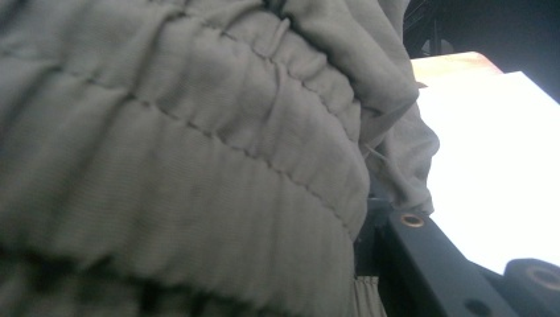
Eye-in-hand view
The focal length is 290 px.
- Quick one: depth of point x=416, y=32?
- The camera is separated from point x=416, y=32 by 57.5 inches.
- I'd like the distance from the camera to point x=507, y=98.
- In camera coordinates, point x=507, y=98 has a depth of 21.3 inches.
- Depth check: which is nearer the camera, point x=494, y=192 or point x=497, y=135?
- Of point x=497, y=135 and point x=494, y=192, the one nearer the lens is point x=494, y=192.
